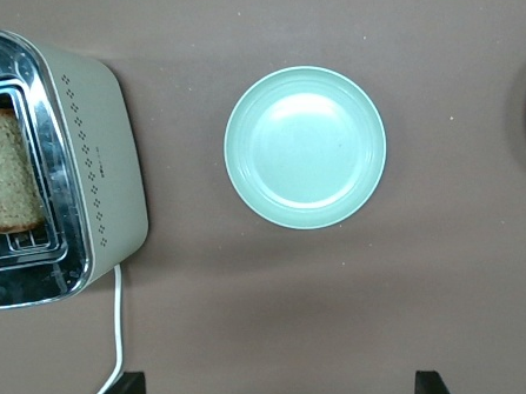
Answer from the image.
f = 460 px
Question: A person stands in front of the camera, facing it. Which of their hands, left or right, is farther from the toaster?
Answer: left

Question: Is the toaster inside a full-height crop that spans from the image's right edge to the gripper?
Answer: no

